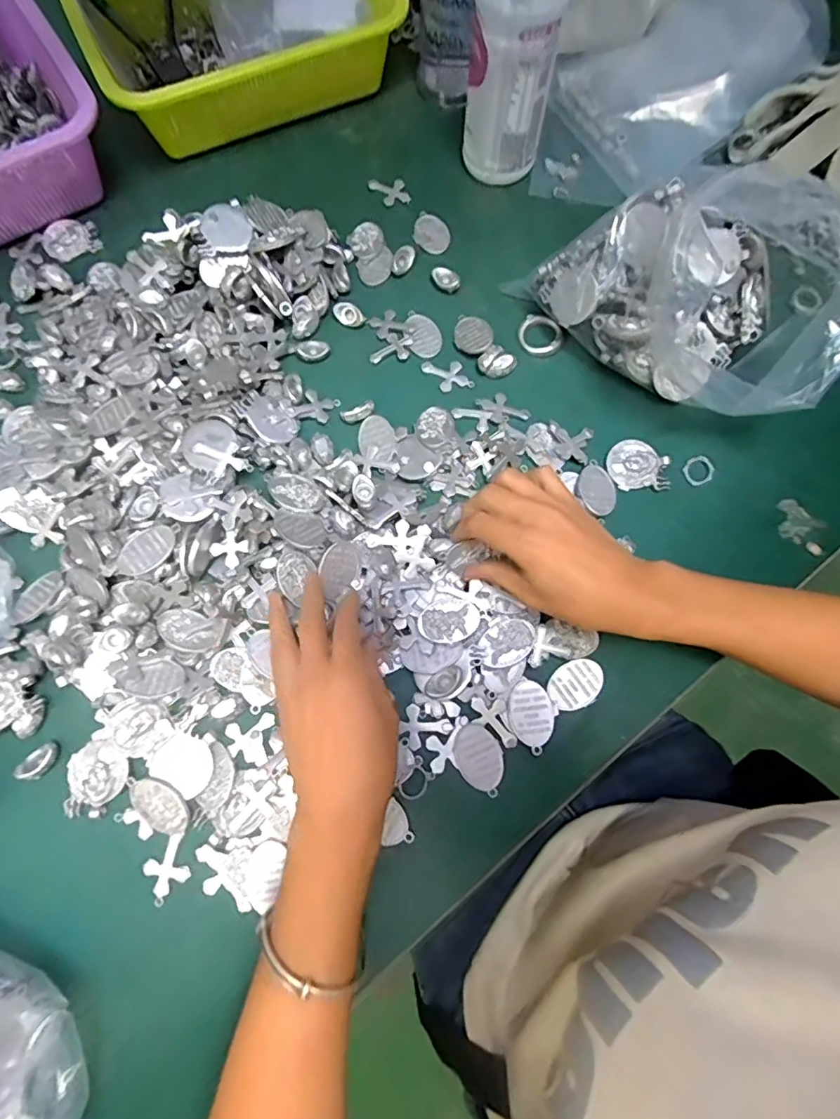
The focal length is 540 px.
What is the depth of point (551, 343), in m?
0.45
